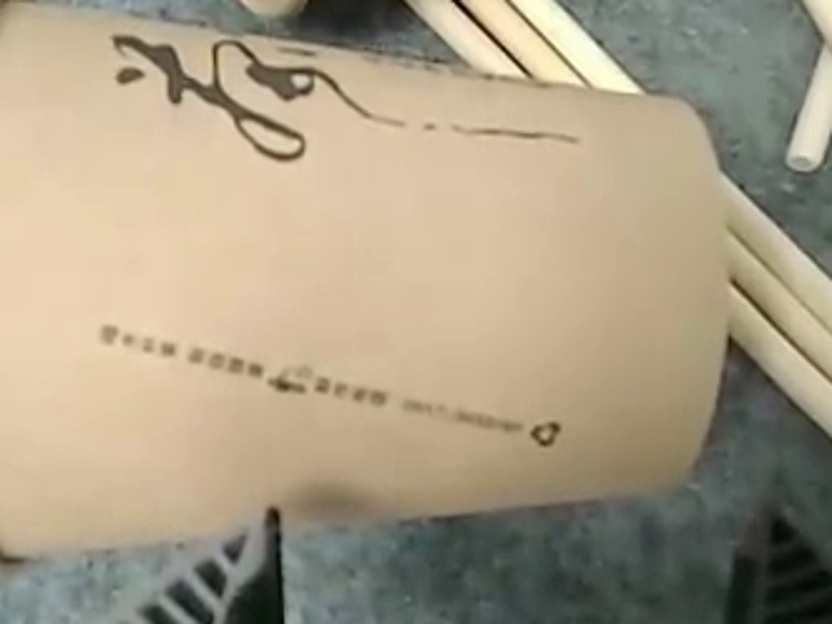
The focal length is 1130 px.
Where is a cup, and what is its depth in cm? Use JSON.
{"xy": [229, 278], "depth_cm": 12.0}
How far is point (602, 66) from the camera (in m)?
0.190
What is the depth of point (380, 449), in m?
0.129
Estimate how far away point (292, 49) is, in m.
0.136
